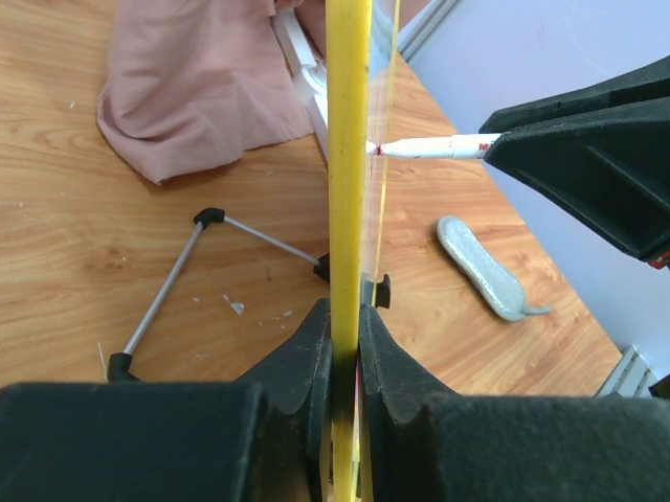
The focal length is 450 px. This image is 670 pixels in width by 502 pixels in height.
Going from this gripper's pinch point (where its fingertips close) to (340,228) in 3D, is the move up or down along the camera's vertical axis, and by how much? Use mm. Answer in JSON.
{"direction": "up", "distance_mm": 24}

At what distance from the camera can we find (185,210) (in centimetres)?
33.9

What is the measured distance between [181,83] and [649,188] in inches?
13.71

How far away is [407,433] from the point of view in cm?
4.0

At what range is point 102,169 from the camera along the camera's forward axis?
317 millimetres

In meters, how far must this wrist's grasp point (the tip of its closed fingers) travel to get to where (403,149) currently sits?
0.074

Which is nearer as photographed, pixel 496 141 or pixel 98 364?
pixel 496 141

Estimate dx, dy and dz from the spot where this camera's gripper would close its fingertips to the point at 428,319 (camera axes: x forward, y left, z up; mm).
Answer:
(294, -89, -47)

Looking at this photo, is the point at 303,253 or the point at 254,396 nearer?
the point at 254,396

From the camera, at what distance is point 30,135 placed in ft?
0.981

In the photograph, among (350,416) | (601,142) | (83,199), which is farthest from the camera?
(83,199)

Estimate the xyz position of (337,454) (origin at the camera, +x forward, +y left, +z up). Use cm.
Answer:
(12.2, -0.1, -5.5)

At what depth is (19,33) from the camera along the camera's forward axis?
1.128 feet

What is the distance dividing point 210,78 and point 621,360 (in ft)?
2.312

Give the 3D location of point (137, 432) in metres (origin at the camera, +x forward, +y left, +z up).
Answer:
(0.031, 0.014, -0.013)

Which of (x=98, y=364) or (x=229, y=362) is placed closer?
(x=98, y=364)

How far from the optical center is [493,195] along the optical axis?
76.8cm

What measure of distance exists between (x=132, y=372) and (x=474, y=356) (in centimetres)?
32.9

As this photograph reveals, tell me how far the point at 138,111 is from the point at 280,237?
0.145 meters

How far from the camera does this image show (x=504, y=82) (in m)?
0.856

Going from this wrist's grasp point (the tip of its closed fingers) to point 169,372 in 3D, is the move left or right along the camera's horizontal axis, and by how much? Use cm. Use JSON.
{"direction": "left", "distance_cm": 9.9}

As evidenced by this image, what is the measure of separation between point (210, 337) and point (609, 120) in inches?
9.60

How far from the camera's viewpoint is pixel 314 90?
1.710ft

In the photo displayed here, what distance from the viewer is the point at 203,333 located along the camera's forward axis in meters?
0.289

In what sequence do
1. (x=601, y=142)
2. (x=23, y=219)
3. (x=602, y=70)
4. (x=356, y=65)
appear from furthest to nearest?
(x=602, y=70), (x=23, y=219), (x=601, y=142), (x=356, y=65)

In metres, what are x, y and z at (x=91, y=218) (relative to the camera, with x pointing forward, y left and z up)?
(0.291, 0.155, 0.021)

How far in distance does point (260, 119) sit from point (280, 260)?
0.150m
